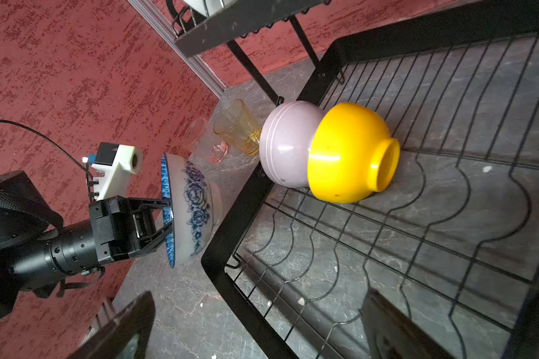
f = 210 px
L/R offset to the yellow bowl at [354, 151]: 9.6 centimeters right
the blue-and-white bowl at [194, 213] left-right relation to gripper: Left
the yellow bowl at [354, 151] depth value: 20.1 centimeters
gripper-frame up/down to the yellow bowl at [354, 151]: 2.3 centimeters up
